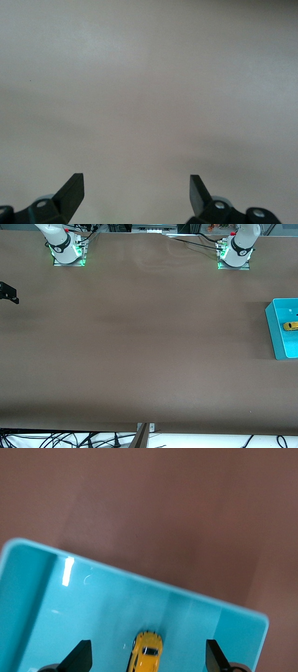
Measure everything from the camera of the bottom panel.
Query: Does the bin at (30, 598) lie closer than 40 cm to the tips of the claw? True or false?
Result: True
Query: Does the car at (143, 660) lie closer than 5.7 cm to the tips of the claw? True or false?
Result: False
